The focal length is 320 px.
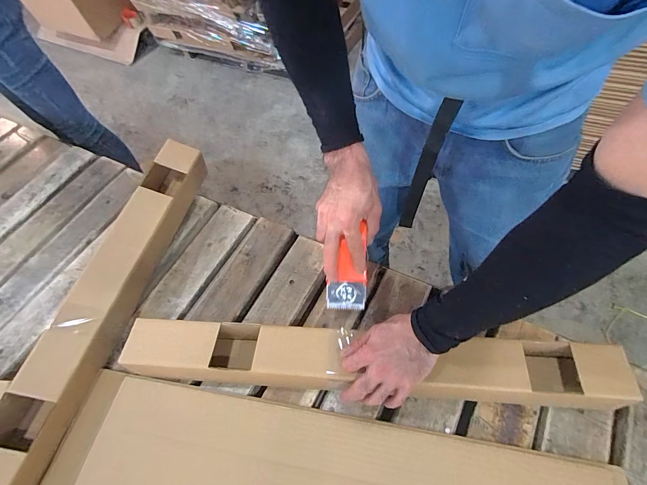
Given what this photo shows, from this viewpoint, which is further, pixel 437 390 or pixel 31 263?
pixel 31 263

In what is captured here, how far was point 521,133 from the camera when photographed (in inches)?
16.31

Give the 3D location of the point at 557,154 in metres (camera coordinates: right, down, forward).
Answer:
(0.321, -0.120, 0.427)

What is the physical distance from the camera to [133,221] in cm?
62.7

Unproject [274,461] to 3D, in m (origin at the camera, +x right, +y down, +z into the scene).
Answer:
(-0.067, 0.307, 0.444)

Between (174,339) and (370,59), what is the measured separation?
515 mm

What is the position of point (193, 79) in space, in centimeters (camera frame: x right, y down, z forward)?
(-73.7, -93.1, 196.6)

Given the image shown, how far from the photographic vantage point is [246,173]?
1588mm

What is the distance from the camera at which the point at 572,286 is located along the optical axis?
271 millimetres

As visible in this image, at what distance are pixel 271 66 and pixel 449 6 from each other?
5.970ft

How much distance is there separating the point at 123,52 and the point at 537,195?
8.229 feet

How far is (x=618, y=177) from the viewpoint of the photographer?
202mm

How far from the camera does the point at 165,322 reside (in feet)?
1.711

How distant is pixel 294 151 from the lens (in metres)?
1.608

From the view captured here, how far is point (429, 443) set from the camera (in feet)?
1.419

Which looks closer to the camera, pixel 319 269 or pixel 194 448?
pixel 194 448

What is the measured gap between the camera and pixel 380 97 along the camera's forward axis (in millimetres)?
502

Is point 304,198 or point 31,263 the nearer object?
point 31,263

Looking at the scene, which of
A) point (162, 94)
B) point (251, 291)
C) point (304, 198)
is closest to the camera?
point (251, 291)

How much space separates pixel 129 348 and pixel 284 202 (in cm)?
101.1

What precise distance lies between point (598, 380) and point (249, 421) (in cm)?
47.3

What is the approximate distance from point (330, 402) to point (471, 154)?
434 millimetres

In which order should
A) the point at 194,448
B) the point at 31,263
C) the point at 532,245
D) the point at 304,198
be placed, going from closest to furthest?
1. the point at 532,245
2. the point at 194,448
3. the point at 31,263
4. the point at 304,198
